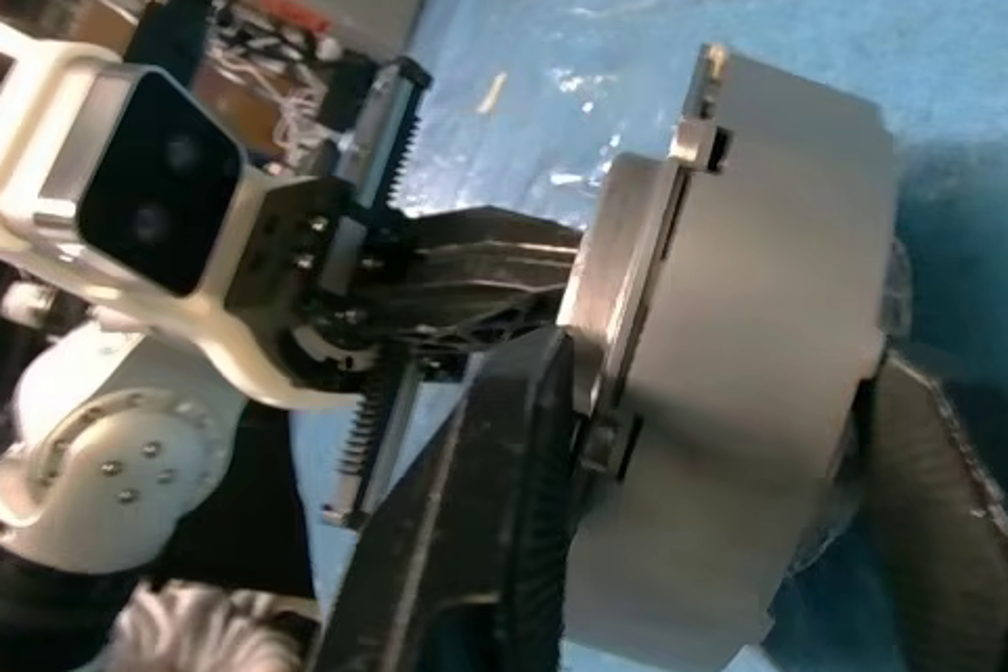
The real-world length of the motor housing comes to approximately 78 mm.
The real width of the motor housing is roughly 34 mm.
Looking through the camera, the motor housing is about 88 mm away.
